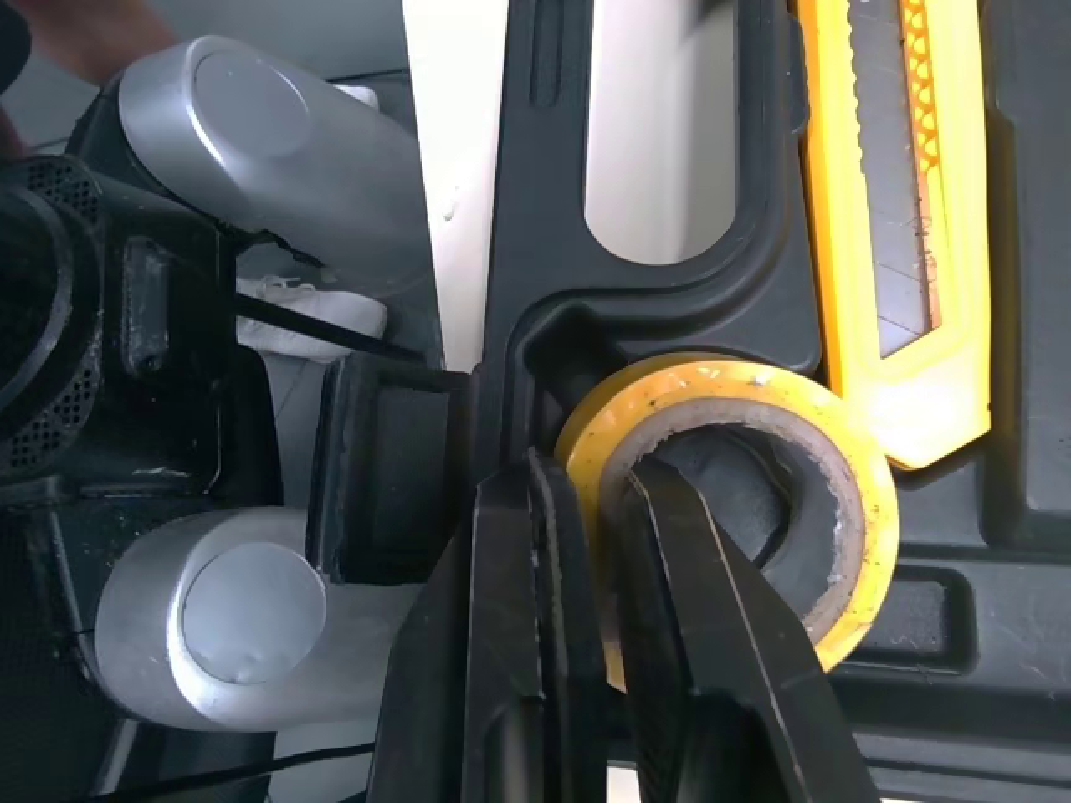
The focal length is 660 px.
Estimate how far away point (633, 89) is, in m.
0.14
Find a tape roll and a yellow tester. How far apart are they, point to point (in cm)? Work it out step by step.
Tape roll: at (666, 393), depth ~ 9.0 cm
Yellow tester: at (916, 388), depth ~ 10.3 cm
Offset in the image plane ~ 4.3 cm
Depth offset = 10.3 - 9.0 = 1.3 cm
Total distance = sqrt(offset in the image plane**2 + depth offset**2) = sqrt(4.3**2 + 1.3**2) = 4.5 cm
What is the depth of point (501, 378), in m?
0.10
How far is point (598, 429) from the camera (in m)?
0.09
